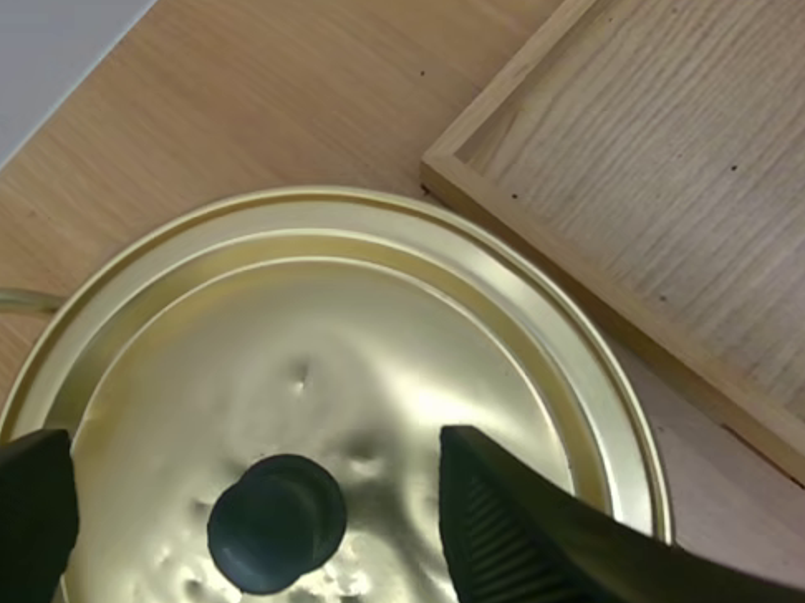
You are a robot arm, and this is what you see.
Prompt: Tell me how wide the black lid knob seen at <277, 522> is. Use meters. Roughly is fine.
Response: 0.03 meters or so.

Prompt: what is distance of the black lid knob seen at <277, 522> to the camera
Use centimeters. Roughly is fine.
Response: 13 centimeters, roughly.

